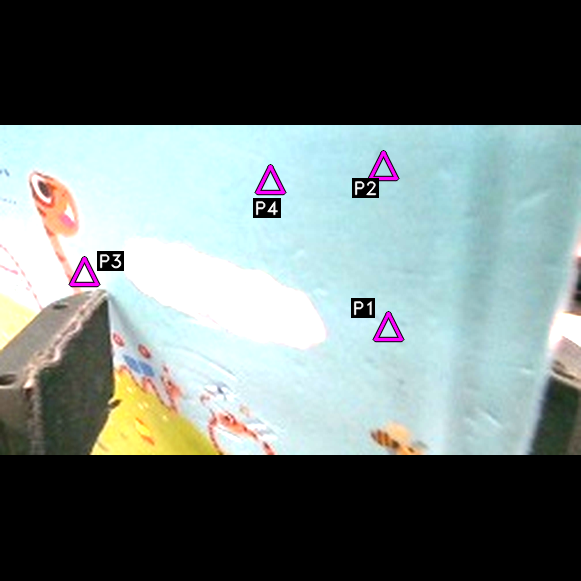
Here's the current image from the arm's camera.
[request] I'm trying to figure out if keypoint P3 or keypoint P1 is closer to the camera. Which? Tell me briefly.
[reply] Keypoint P1, I think.
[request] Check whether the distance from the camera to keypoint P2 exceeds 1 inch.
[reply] Yes
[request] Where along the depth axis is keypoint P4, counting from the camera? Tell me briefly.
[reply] Close to 2.8 inches.
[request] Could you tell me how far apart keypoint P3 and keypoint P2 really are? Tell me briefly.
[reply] roughly 2.6 inches
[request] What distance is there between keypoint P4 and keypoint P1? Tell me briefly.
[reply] 1.0 inches or so.
